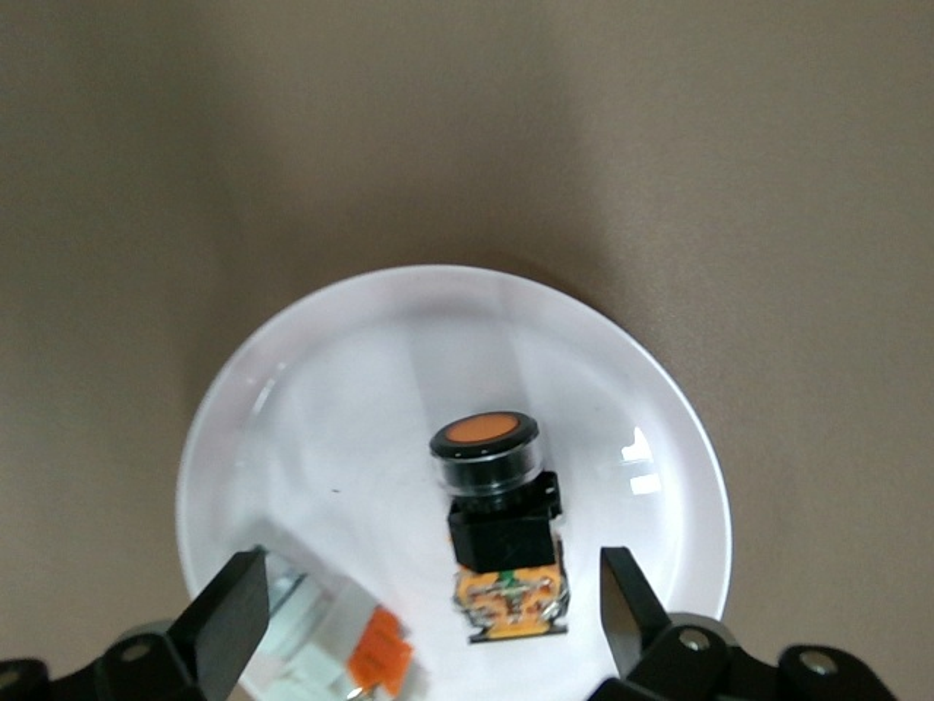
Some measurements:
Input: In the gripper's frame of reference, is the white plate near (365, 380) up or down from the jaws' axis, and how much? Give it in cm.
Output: up 4.6 centimeters
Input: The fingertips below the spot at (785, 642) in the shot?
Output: no
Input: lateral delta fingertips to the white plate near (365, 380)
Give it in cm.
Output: left 2.5 centimeters
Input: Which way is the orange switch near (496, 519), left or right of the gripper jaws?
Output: right
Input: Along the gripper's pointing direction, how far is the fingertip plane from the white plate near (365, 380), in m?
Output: ~0.036 meters
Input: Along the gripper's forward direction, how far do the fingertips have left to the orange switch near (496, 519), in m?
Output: ~0.008 meters
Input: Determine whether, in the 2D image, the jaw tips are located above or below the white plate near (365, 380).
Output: below
